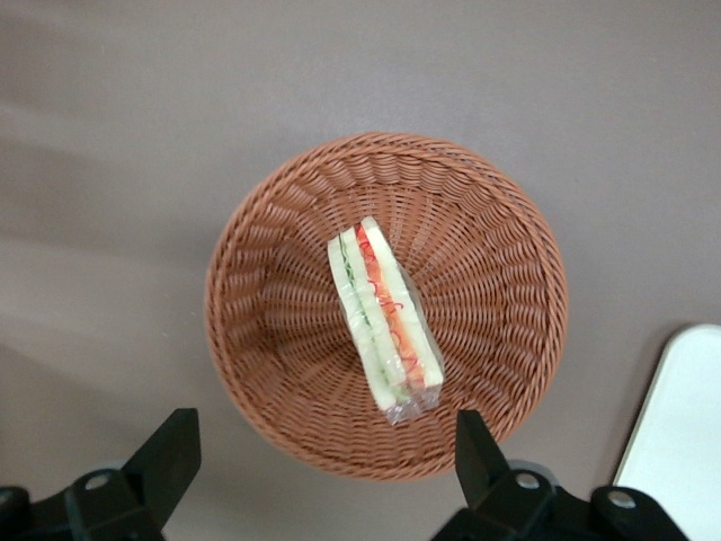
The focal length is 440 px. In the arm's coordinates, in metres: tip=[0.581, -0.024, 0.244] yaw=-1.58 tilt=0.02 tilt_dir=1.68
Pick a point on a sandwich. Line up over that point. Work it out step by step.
Sandwich: at (384, 321)
Where the gripper would land: (350, 312)
Gap right in the picture ≈ 0.025 m
Gap up in the picture ≈ -0.004 m
Picture right, in the arm's axes = (cos(yaw), sin(yaw)) = (cos(-1.58), sin(-1.58)) = (-0.009, -1.000)
Picture up, in the arm's axes = (-sin(yaw), cos(yaw)) = (1.000, -0.009)
Move = gap right × picture right + gap up × picture up = 0.025 × (-0.009, -1.000) + (-0.004) × (1.000, -0.009) = (-0.004, -0.025) m
Goal = tip + move = (0.581, -0.024) + (-0.004, -0.025) = (0.577, -0.049) m
Distance to move = √((-0.004)² + (-0.025)²) = 0.025 m
Lined up before moving (within 0.02 m)? 0.025 ≥ 0.02, so no
